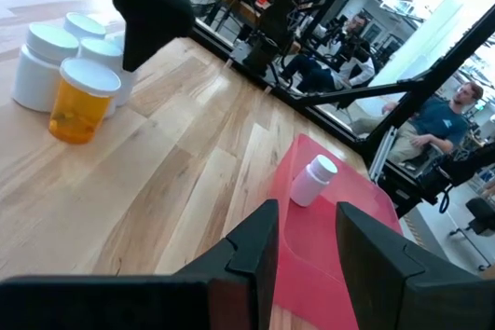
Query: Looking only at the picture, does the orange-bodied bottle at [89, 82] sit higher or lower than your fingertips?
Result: higher
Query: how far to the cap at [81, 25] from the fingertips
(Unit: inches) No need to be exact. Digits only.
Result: 13
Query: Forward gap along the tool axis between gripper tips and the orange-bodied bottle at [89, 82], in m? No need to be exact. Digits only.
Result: 0.16
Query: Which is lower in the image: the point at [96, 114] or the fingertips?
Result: the fingertips
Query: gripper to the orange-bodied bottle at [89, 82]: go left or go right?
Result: left
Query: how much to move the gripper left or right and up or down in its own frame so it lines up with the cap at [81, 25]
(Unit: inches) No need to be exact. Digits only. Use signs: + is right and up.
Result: [-8, 3]
